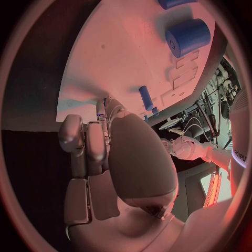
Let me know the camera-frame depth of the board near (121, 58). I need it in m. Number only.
0.079

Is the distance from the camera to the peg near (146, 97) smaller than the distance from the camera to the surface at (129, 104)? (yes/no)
Yes.

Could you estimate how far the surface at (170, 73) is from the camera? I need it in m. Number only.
0.113

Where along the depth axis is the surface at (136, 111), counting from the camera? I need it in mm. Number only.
254

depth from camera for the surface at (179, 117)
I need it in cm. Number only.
132.8

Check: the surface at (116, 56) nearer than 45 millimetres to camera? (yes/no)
No.

